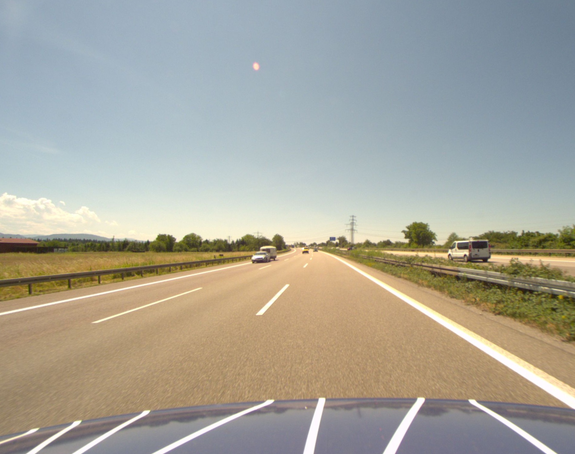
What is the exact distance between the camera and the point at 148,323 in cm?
745

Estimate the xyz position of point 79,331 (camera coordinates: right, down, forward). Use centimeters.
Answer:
(-462, 239, 707)

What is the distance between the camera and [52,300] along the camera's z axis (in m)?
12.5

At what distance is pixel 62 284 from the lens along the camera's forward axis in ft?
60.4

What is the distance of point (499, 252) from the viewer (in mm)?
20047

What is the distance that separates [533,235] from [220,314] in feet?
138

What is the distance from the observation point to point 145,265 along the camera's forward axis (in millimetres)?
25973

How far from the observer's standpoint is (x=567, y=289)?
524 centimetres

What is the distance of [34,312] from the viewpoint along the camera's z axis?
9.88 meters

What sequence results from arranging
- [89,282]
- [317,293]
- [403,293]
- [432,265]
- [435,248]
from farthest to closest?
[435,248]
[89,282]
[432,265]
[317,293]
[403,293]

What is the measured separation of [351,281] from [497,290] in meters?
6.53

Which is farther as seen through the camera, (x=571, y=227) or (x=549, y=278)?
(x=571, y=227)

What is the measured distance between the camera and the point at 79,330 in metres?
7.13

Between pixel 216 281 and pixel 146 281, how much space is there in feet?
15.4

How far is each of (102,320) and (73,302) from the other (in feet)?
16.8

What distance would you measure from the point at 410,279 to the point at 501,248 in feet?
41.9

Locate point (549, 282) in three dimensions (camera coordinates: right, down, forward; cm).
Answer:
(563, 117, 555)

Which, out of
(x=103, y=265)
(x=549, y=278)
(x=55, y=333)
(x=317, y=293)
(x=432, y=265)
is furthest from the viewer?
(x=103, y=265)

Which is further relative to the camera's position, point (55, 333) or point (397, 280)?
point (397, 280)

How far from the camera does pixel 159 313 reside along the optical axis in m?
8.56

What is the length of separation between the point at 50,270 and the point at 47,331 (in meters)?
16.0

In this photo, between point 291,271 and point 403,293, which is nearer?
point 403,293

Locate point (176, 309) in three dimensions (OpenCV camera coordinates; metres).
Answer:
(-3.22, 2.49, 8.98)
